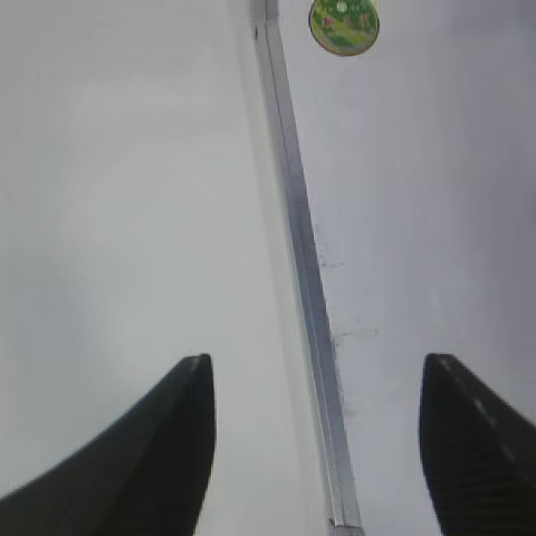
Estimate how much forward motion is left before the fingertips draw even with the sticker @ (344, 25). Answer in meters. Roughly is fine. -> 0.38 meters.
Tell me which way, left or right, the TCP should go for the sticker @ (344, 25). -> Right.
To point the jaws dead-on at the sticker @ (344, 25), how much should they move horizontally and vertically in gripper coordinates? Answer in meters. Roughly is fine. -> Right by 0.02 meters and up by 0.09 meters.
